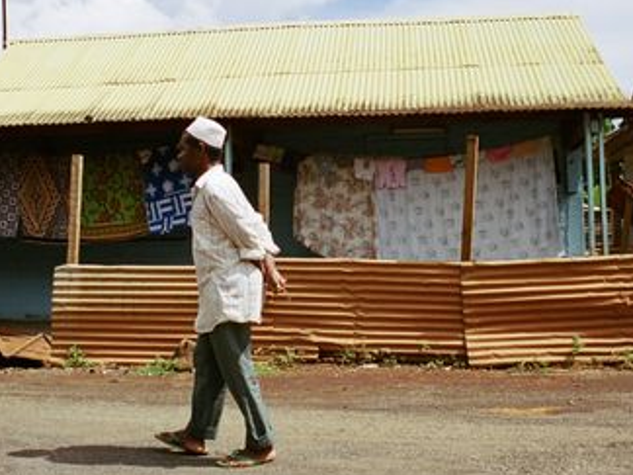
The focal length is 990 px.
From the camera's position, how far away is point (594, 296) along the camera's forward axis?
9.13m

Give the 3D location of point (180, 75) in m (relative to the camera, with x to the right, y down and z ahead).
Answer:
(-1.89, -2.25, 13.58)

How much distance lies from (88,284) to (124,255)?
4192 millimetres

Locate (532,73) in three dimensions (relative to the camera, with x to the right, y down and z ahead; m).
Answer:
(2.72, -2.08, 12.63)

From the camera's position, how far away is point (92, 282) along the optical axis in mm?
9447

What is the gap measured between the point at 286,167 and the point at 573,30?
4626mm

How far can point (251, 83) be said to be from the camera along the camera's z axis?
13.1 m

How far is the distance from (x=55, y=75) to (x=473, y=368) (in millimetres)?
8052

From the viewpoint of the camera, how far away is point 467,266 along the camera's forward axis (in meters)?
9.18

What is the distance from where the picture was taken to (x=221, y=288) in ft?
16.3

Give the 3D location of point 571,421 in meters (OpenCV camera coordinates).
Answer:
(1.59, 1.14, 6.38)

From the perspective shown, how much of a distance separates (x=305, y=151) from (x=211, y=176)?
827 centimetres

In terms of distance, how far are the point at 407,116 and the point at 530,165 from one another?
5.99 feet

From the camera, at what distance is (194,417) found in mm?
5174

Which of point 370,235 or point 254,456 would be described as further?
point 370,235

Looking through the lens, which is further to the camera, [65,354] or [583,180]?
[583,180]

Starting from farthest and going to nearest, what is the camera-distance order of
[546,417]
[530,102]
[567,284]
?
[530,102], [567,284], [546,417]

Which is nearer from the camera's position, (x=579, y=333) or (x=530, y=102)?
(x=579, y=333)

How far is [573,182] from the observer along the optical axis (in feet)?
43.7

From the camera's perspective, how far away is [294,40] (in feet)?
48.4

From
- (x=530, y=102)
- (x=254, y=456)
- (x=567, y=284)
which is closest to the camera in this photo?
(x=254, y=456)

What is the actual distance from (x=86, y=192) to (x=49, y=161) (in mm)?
633

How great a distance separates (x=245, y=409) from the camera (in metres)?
4.95
